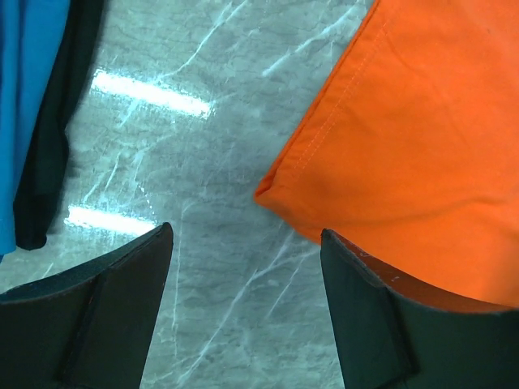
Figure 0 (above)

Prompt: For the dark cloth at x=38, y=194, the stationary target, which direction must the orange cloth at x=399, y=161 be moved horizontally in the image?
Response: left

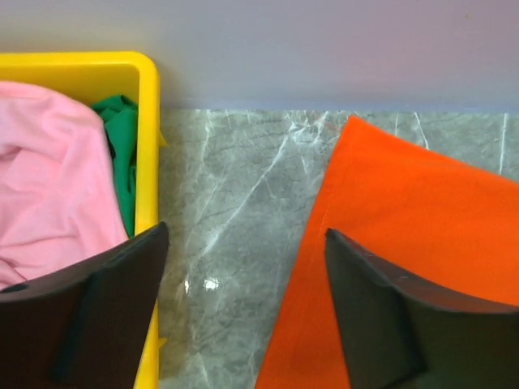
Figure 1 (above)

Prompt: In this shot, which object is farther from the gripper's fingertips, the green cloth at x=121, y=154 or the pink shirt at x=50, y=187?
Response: pink shirt

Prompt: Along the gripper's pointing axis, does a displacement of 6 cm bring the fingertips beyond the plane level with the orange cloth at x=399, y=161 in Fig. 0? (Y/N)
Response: N

